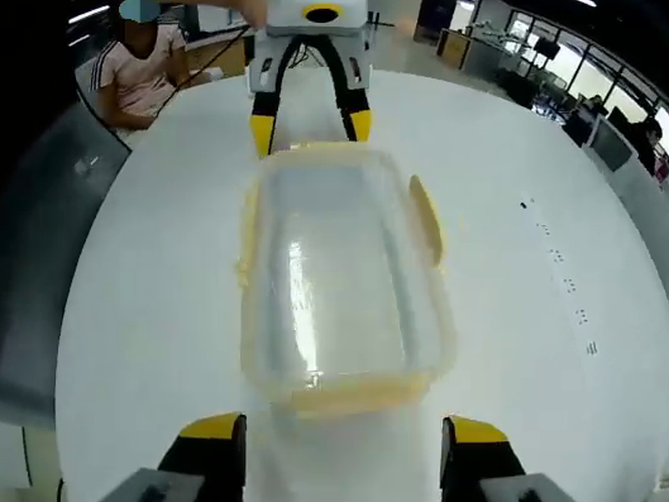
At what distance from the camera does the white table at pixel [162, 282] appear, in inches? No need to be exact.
around 8 in
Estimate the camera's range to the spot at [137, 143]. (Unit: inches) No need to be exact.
around 14 in
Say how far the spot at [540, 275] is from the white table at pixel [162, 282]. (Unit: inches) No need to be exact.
around 16 in
